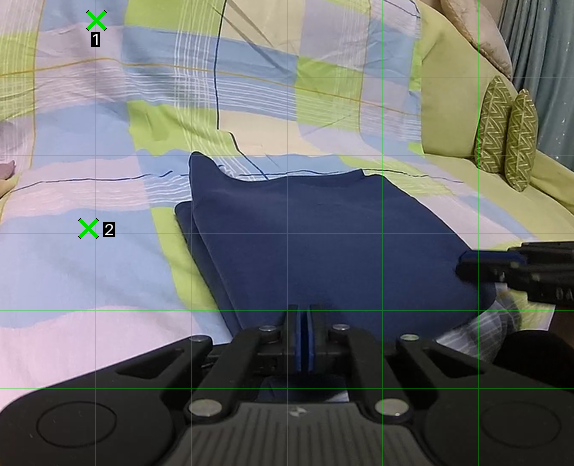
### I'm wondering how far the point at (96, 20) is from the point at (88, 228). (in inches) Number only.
18.2

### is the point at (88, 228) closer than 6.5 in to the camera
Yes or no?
no

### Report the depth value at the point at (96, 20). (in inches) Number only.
16.5

